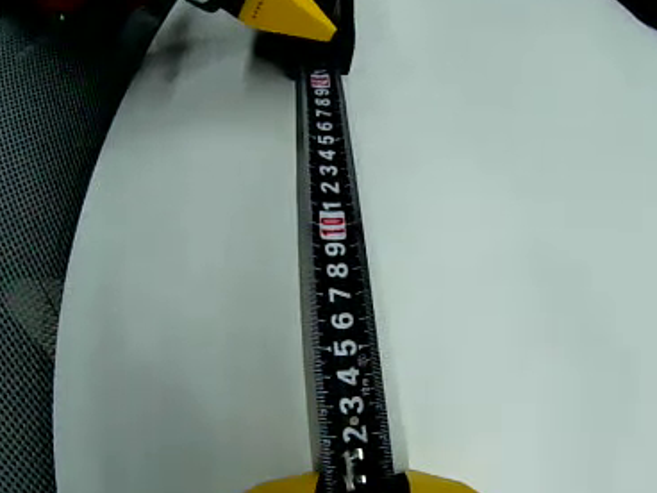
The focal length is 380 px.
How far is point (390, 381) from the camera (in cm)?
13.6
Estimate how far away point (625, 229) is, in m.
0.163
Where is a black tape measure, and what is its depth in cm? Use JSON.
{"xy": [341, 340], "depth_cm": 11.9}
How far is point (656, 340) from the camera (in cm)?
14.1
